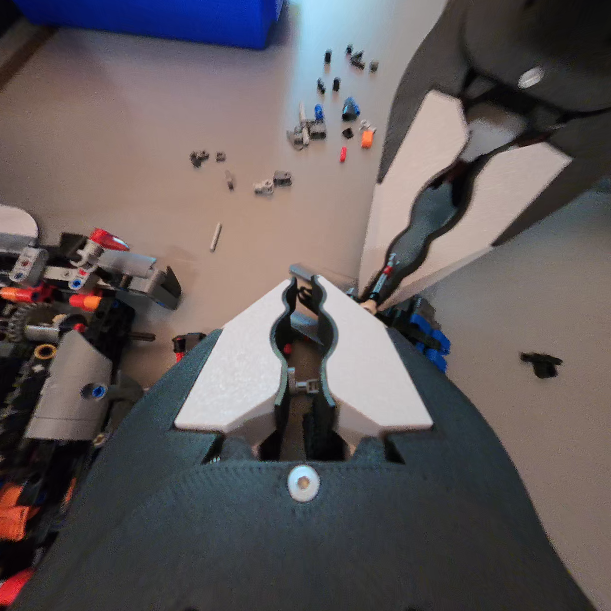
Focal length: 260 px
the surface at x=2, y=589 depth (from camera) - 4.1 inches
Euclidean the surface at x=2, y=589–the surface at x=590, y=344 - 13.5 inches
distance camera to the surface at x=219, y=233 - 7.9 inches
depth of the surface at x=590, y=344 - 7.0 inches
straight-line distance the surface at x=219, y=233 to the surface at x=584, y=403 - 10.9 inches
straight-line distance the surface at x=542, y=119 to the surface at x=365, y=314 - 4.2 inches
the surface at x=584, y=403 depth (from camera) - 6.5 inches
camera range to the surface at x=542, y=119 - 4.0 inches
